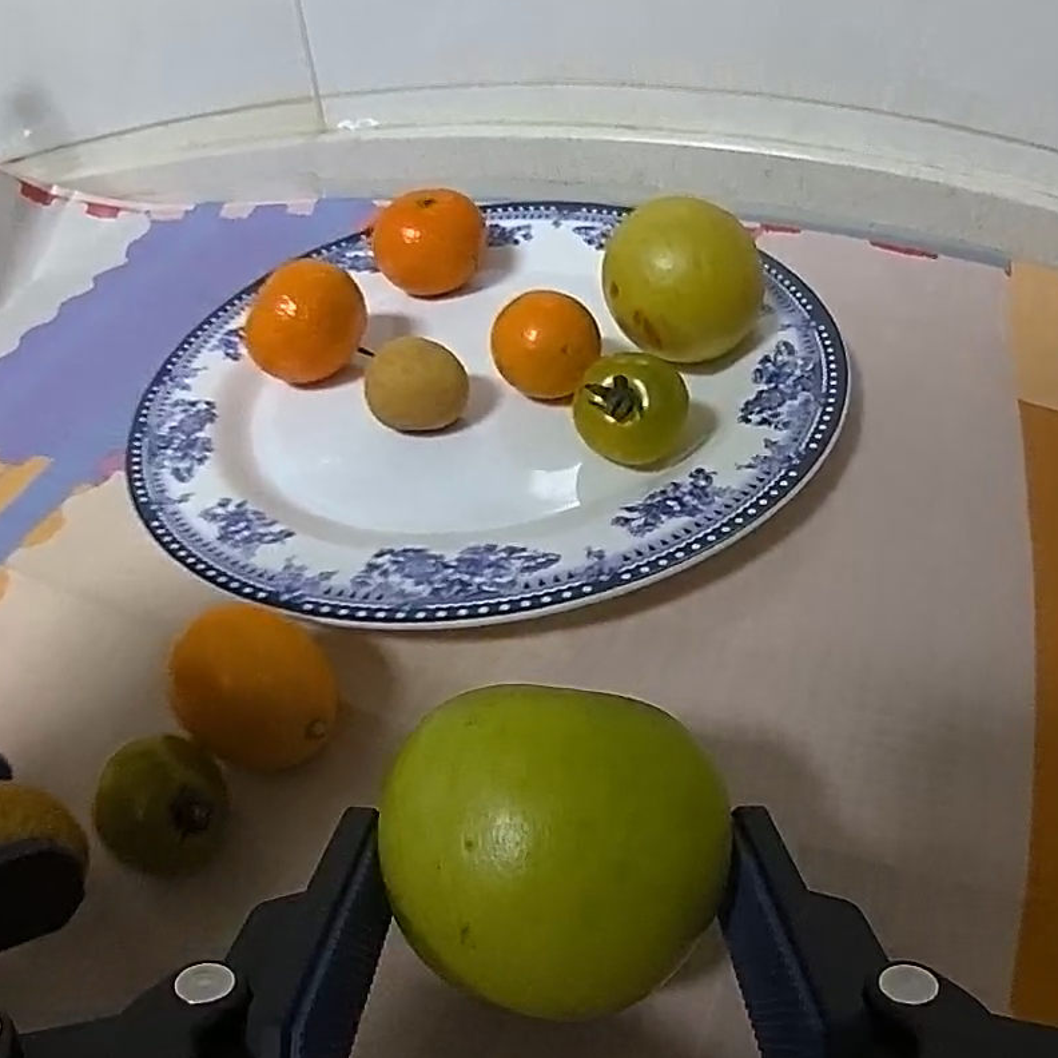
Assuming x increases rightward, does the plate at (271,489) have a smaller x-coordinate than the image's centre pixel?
yes
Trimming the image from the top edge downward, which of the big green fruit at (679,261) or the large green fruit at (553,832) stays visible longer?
the large green fruit
